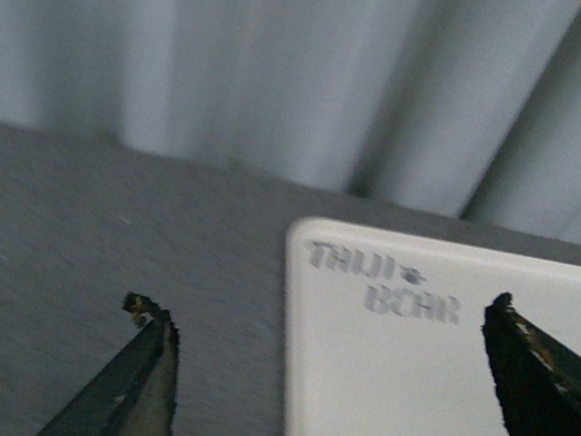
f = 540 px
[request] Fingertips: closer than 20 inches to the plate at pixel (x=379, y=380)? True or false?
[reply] True.
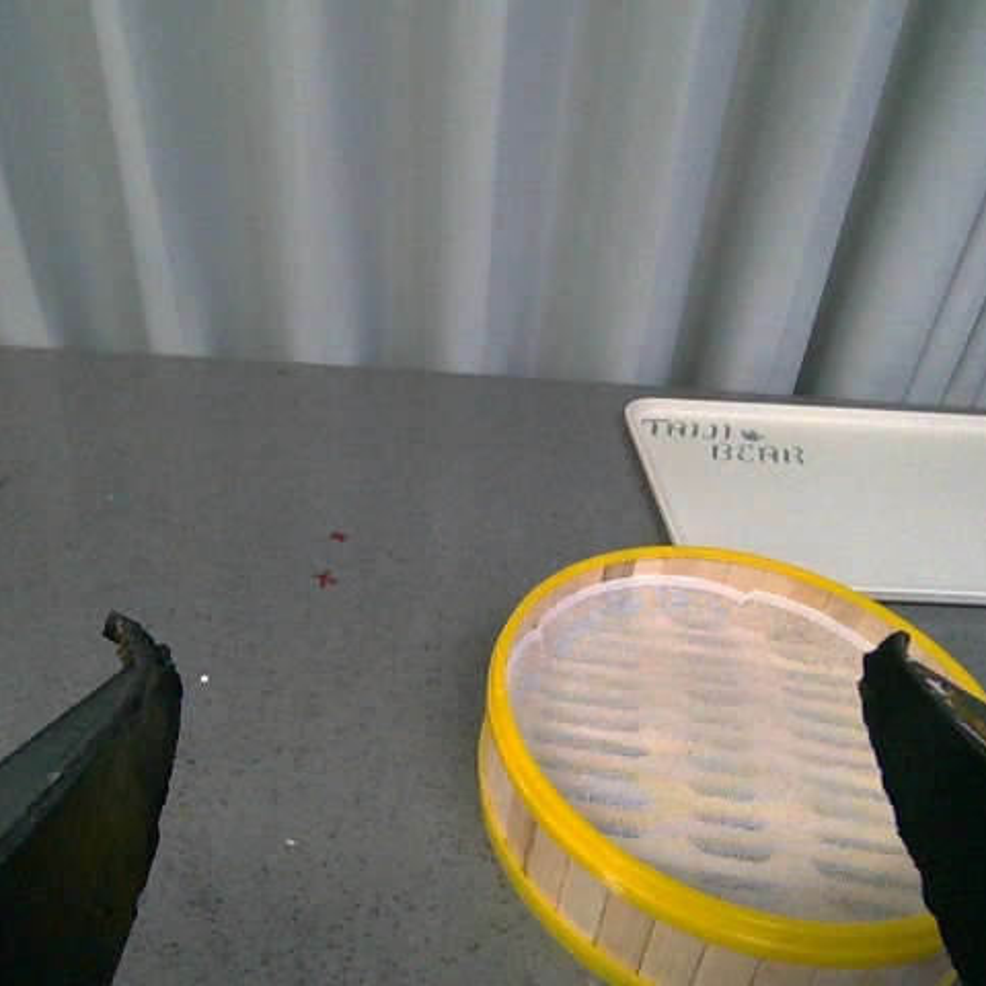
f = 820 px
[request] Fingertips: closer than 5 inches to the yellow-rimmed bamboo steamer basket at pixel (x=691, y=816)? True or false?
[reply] False.
